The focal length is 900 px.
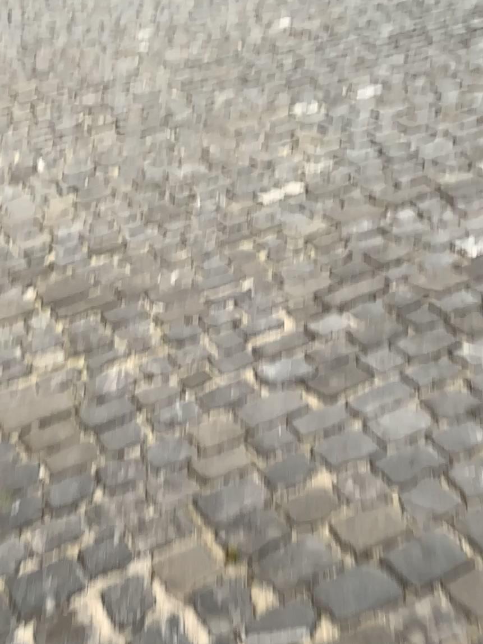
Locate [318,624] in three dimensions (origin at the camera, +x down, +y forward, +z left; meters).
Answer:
(0.58, 1.71, -0.15)

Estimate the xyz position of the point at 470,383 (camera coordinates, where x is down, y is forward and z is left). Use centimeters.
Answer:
(16, 232, -58)

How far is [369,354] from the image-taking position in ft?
8.21

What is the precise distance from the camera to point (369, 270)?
2951 millimetres

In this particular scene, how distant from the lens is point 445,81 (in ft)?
15.7

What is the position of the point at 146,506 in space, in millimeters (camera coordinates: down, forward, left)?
(428, 2068, 220)

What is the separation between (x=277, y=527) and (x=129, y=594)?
35 centimetres

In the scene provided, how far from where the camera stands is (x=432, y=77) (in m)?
4.88

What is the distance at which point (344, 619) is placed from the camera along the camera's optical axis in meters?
1.71

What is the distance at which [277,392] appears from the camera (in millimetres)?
2406

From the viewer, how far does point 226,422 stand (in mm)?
2318

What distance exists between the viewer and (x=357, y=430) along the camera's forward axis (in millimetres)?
2221

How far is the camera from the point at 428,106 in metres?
4.44
